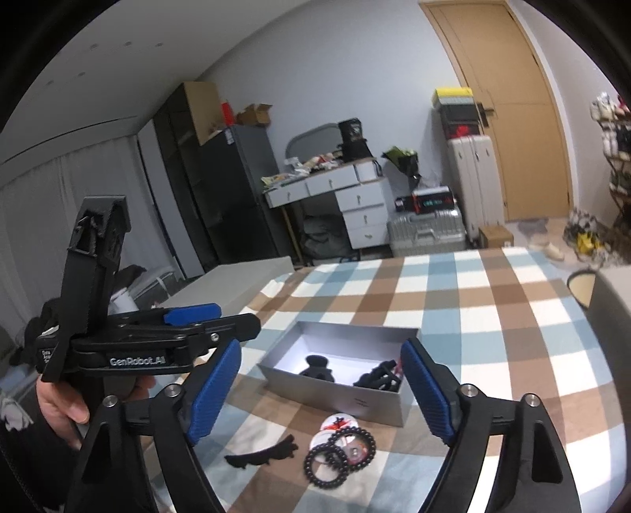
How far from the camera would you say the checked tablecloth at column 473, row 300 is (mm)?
354 mm.
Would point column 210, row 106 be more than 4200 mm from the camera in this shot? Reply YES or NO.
NO.
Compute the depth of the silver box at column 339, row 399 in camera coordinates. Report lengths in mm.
232 mm.
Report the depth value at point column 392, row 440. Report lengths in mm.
200 mm.
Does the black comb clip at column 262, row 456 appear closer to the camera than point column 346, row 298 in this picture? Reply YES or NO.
YES.
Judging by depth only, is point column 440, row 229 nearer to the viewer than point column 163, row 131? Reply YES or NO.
YES.
